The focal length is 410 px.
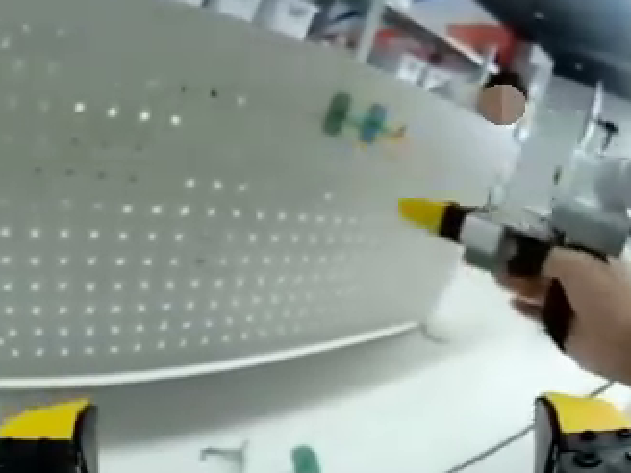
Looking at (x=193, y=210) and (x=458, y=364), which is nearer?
(x=193, y=210)

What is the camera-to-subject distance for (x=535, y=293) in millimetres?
293

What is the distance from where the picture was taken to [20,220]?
0.256 meters

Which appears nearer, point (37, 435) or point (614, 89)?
point (37, 435)

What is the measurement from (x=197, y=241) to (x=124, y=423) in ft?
0.652

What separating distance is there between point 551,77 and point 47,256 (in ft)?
18.995

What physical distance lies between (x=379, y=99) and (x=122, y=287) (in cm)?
31.4

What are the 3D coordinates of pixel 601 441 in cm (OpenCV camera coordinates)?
(6.8, 5.0, 7.1)

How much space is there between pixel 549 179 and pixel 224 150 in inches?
204.54

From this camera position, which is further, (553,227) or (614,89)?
(614,89)

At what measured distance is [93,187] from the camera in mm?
282

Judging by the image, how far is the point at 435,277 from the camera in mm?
669

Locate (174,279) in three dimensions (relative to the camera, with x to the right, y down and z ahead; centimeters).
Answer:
(-13.3, 4.2, 36.9)

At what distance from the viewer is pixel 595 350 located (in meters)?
0.218

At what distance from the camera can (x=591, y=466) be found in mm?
64

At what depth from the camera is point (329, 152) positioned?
40.2cm

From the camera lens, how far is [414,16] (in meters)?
2.719

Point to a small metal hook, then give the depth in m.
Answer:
(226,454), 0.355 m

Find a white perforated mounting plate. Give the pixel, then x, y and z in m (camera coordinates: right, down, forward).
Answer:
[172, 208], at (-0.122, -0.023, 0.332)
